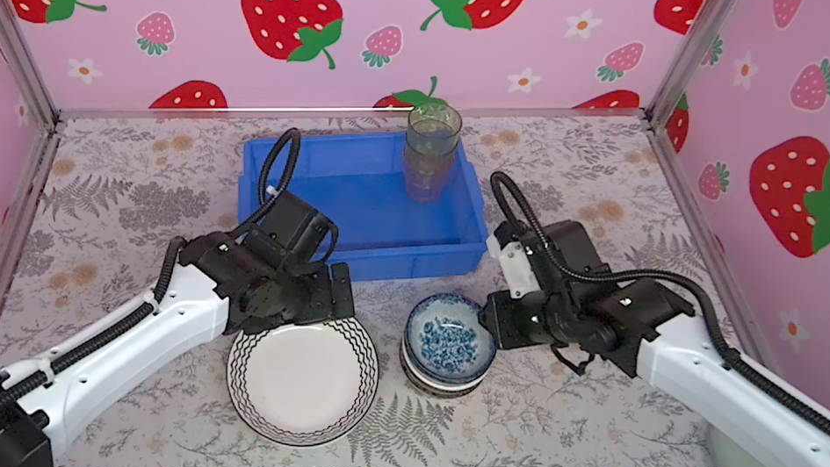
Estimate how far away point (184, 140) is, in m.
1.202
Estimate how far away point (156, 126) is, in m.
1.222
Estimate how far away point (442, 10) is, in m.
1.112
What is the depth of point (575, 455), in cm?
84.3
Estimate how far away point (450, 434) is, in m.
0.864
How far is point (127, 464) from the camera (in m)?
0.840
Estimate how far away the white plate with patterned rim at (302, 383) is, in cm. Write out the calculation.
Real size: about 20.8 cm
Edges: (226, 383), (379, 383)
Apparent size = 379 - 226 = 153 px
Focal length: about 640 px
Depth = focal length * real size / apparent size = 640 * 20.8 / 153 = 87.0 cm
